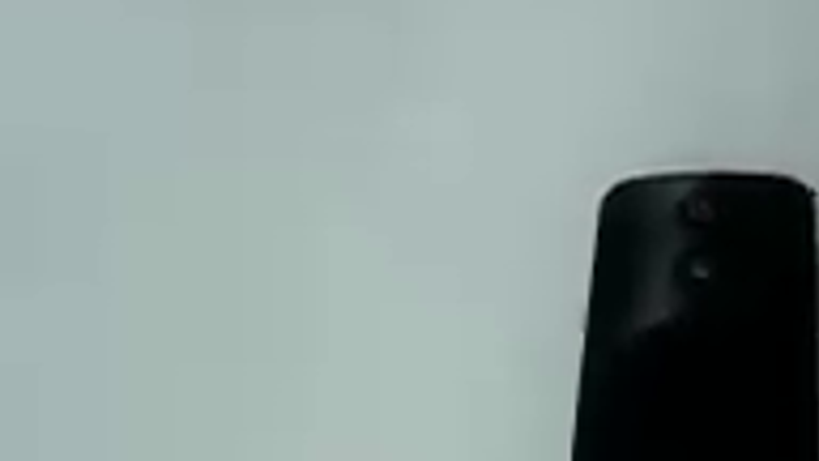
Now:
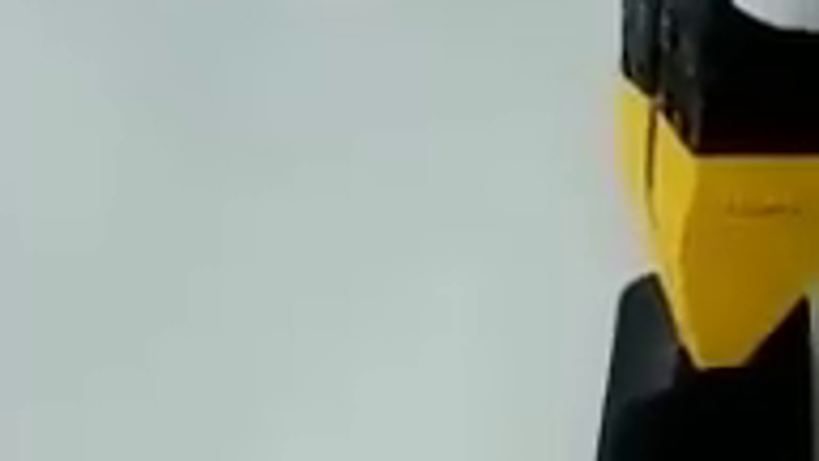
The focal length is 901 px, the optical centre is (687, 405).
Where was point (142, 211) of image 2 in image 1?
[154, 87]
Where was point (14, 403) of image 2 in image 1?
[37, 320]
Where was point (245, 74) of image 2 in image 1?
out of view
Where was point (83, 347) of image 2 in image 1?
[102, 251]
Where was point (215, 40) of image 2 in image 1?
out of view
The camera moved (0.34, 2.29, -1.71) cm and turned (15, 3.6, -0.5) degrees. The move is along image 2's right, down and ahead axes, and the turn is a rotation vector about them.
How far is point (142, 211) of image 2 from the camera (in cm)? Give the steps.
In image 1: (154, 87)
Lens distortion: too large to triangulate
Depth ≈ 21.8 cm
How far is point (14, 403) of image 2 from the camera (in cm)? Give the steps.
In image 1: (37, 320)
Lens distortion: too large to triangulate
Depth ≈ 17.8 cm
